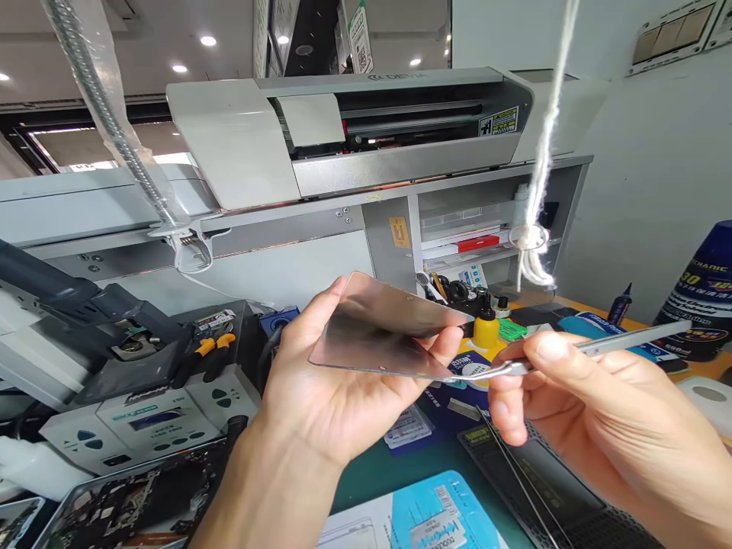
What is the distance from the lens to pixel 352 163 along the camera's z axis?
278 millimetres

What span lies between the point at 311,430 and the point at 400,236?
1.093ft

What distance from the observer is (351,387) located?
0.154m

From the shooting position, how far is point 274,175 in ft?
0.817

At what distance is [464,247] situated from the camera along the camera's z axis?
400mm

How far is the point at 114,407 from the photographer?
24.1 centimetres

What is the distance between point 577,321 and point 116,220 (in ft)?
2.205

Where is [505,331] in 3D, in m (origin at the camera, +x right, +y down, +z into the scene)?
(0.247, 0.136, 0.452)

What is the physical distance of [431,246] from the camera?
39.7 cm

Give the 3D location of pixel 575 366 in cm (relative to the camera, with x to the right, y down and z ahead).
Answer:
(9.2, 5.4, 11.4)

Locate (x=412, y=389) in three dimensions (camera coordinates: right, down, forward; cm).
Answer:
(2.9, 9.5, 15.5)

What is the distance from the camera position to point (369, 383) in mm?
160

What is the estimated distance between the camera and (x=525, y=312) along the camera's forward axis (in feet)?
1.627

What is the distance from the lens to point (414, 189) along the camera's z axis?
0.320 meters
